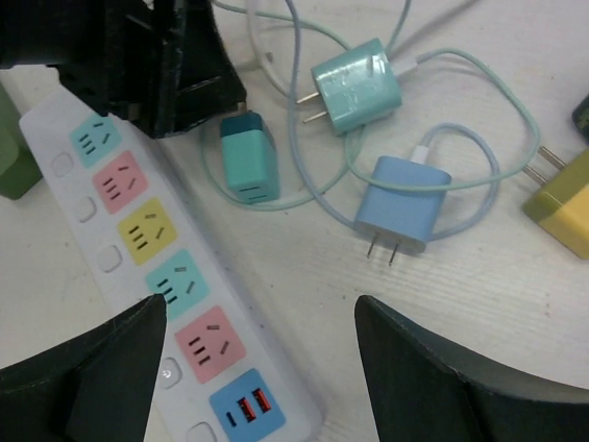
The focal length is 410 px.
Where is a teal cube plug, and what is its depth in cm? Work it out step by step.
Position in the image: (250, 156)
Edge pixels: (243, 112), (255, 202)
Apparent span = √((255 − 243)² + (202 − 112)²) = 91 px
Real span ≈ 5.6 cm
Distance = focal length × real span / apparent span = 410 × 5.6 / 91 = 25.2 cm
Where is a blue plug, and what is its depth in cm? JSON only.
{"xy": [401, 203], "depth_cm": 22.0}
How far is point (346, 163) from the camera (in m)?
0.258
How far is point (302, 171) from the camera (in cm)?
26.8
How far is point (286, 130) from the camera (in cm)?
27.8
